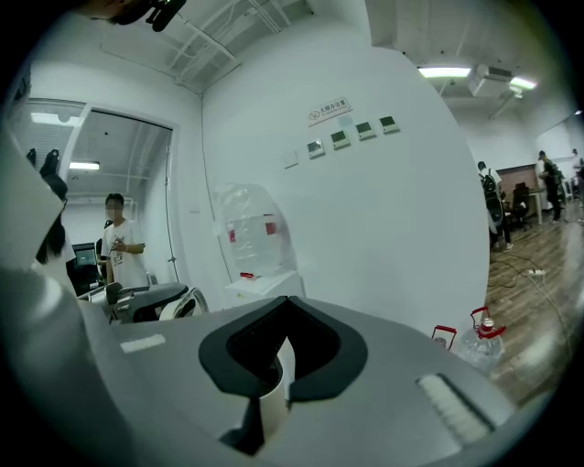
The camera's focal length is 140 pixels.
**Range to the point at (337, 255)? Say it as you would aloud.**
Twenty-five inches.

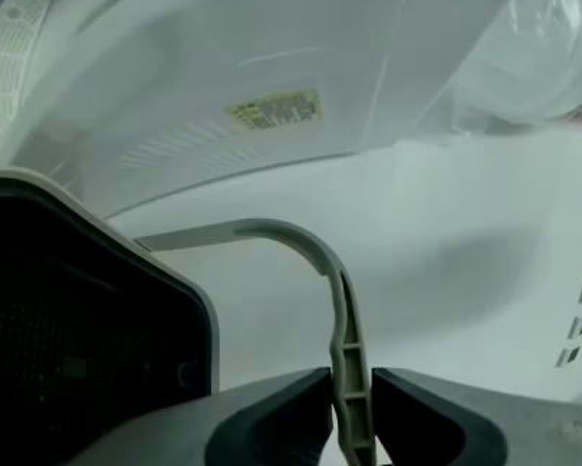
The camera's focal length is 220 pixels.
**Range to the point at (288, 114)? Say it as you would aloud.**
Six inches.

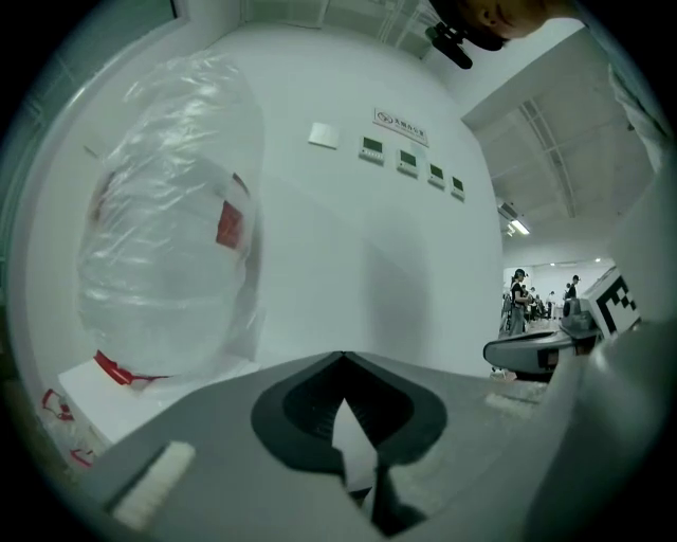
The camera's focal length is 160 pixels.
**Range to the point at (454, 175)? Say it as you would aloud.**
Twenty inches.

